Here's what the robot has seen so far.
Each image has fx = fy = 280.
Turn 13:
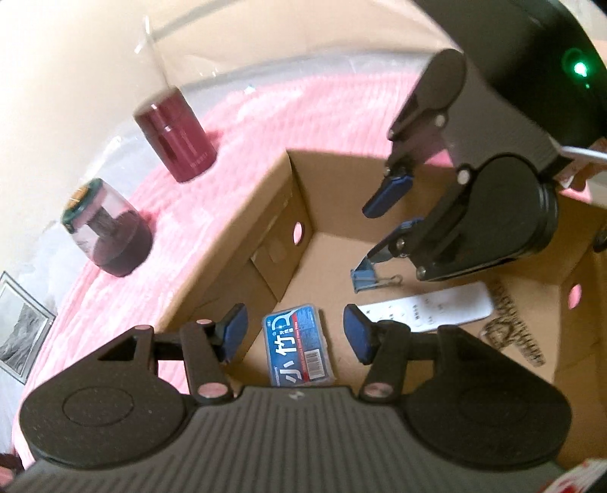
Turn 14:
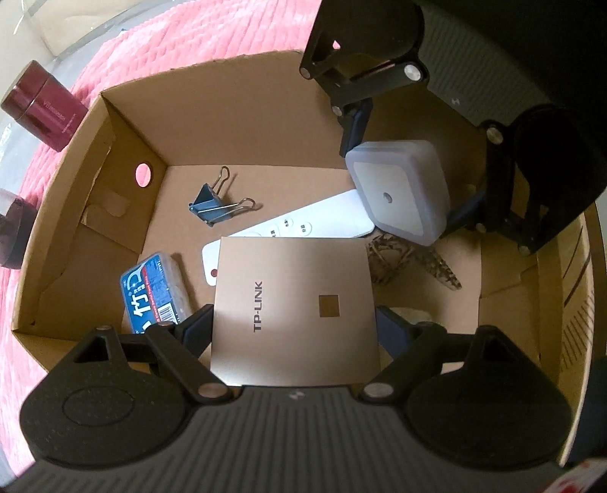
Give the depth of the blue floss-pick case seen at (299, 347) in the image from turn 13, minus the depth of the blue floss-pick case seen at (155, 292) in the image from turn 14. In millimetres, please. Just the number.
32
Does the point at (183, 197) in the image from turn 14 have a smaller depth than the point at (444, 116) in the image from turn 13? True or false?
false
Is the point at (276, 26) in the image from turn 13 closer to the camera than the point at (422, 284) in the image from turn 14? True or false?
false
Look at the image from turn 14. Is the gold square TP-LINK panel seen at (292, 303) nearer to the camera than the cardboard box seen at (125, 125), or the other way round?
gold square TP-LINK panel
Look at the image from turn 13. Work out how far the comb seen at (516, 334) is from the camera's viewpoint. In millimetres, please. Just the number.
202
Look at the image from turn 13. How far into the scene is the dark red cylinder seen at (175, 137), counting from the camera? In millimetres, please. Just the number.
489
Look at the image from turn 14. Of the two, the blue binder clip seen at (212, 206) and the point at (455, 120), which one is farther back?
blue binder clip seen at (212, 206)
